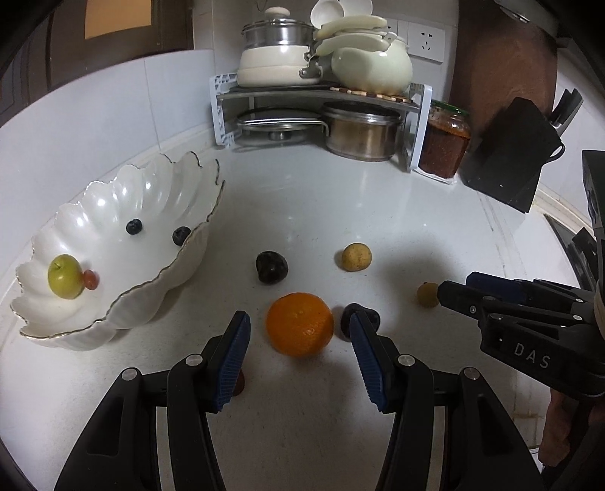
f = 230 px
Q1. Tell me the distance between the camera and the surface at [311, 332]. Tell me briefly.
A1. 137 millimetres.

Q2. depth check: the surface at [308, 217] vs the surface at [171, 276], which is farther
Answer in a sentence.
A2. The surface at [308, 217] is further.

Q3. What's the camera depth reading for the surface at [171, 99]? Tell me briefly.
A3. Looks like 327 millimetres.

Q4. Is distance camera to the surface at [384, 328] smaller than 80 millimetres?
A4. no

